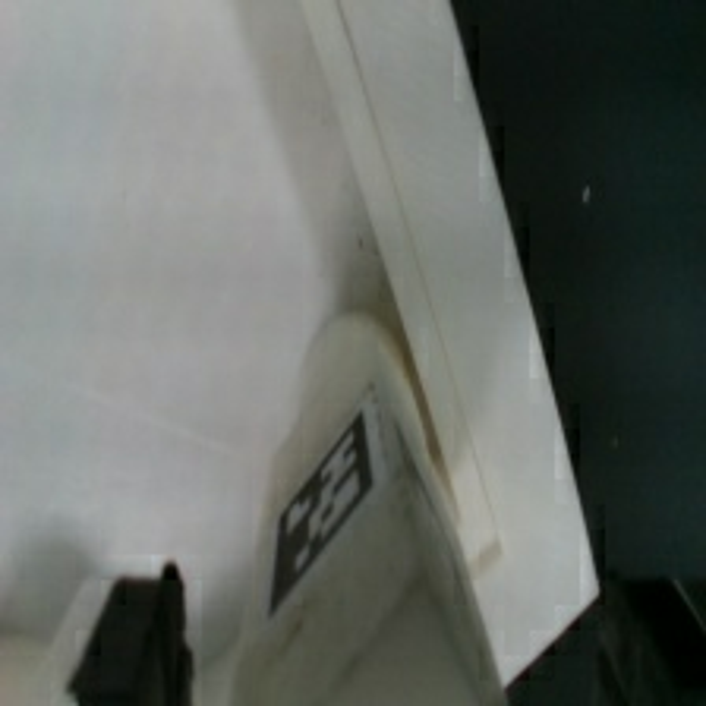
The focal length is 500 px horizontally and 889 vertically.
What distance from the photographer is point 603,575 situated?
161 millimetres

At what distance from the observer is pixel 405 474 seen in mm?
75

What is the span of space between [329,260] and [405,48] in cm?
4.2

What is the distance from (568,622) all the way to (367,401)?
7.0 cm

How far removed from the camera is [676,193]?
0.144 m

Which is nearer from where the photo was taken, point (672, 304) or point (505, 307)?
point (505, 307)

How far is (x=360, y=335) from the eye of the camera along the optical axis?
0.437 ft

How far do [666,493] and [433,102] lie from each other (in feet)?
0.362

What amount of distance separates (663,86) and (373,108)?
8.8 centimetres

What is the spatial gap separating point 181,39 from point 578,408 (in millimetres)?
127

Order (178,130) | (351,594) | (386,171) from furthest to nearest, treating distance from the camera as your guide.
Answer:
(178,130)
(386,171)
(351,594)

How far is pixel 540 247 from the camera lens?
143 mm

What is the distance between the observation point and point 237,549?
5.83 inches

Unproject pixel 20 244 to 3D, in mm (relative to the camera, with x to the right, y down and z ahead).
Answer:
(-89, -15, 132)

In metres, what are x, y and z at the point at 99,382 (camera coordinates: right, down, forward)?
(-0.072, 0.006, 0.138)

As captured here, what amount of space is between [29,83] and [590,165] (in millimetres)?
150

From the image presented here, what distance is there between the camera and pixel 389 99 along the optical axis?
0.353 ft

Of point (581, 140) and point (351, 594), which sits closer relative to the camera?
point (351, 594)

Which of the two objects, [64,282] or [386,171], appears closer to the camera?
[386,171]

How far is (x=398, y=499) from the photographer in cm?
7.1

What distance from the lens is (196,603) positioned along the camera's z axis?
15.0 cm

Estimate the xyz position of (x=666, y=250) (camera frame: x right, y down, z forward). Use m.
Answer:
(0.090, -0.016, 0.146)

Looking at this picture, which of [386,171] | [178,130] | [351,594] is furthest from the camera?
[178,130]
